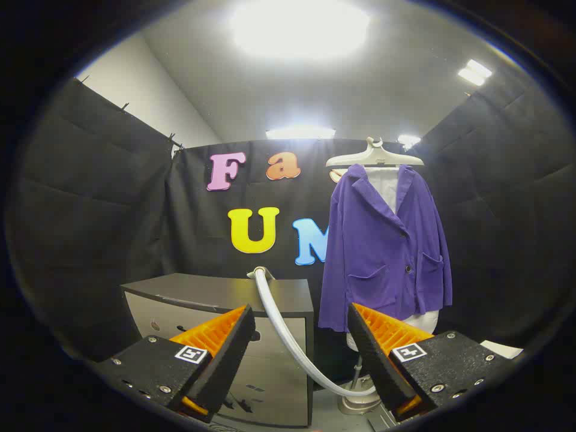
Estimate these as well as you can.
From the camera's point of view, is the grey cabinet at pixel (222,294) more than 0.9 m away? No.
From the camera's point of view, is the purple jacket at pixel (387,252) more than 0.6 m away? No.
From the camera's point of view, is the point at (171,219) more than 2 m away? No.
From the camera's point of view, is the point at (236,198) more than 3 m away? No.
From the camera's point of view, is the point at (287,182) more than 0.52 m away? Yes.
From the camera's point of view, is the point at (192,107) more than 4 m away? No.
